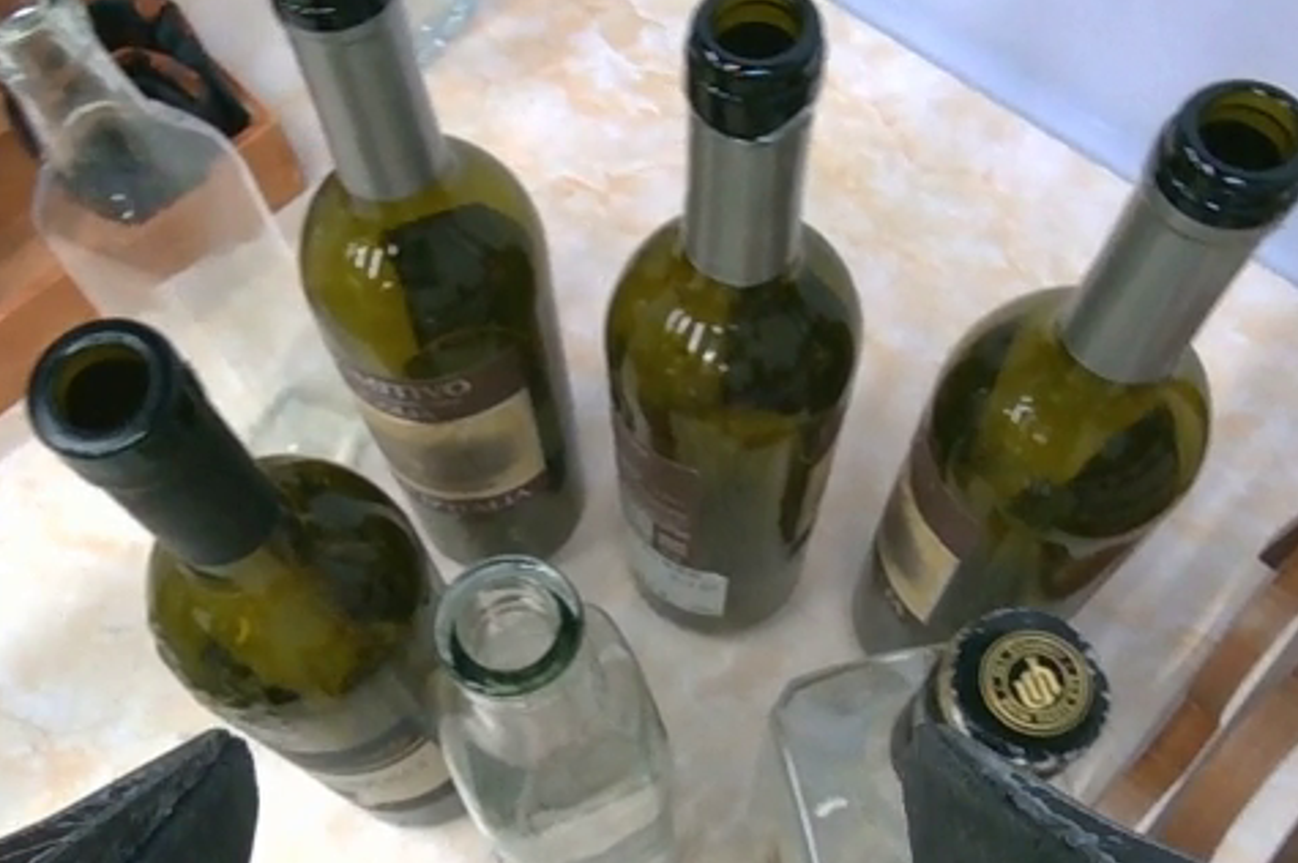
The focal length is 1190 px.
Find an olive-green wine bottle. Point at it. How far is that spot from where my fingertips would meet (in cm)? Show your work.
Where the fingertips would meet: pixel (578, 756), depth ≈ 14.9 cm
Olive-green wine bottle: pixel (1056, 454), depth ≈ 30.1 cm
Ahead = object depth − fingertip depth = 30.1 − 14.9 = 15.2 cm
Right of the fingertips ≈ 11.8 cm
Down from the fingertips ≈ -5.6 cm
Total distance = √(ahead² + right² + down²) = √(15.2² + 11.8² + (-5.6)²) = 20.0 cm
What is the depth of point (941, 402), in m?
0.327
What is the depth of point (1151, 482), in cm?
30.4
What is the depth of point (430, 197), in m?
0.316
